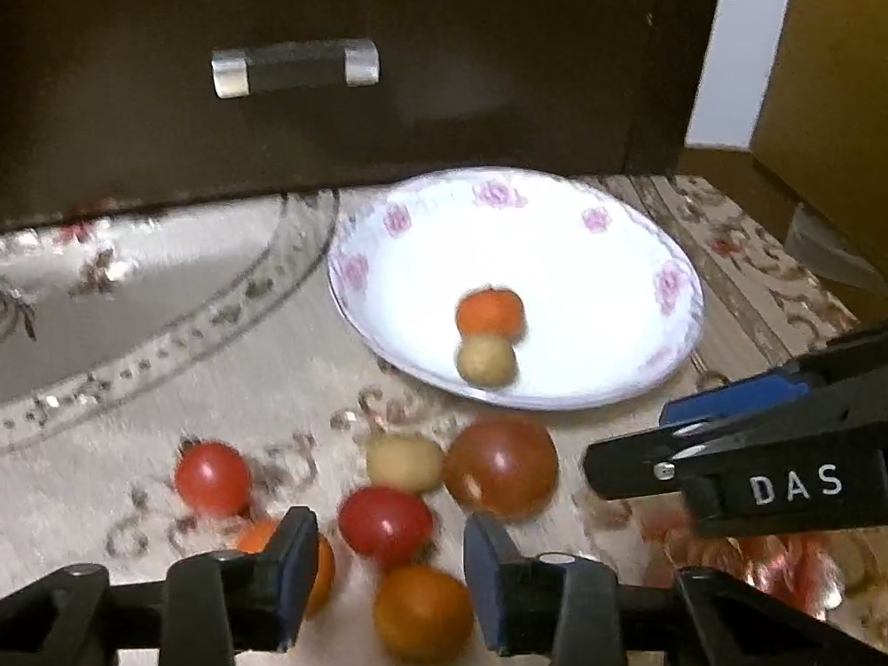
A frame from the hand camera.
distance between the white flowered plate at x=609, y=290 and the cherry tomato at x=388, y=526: 18.6 centimeters
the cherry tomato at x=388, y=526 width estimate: 3.1 centimeters
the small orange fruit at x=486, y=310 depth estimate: 28.4 centimeters
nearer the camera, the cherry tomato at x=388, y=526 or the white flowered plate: the cherry tomato
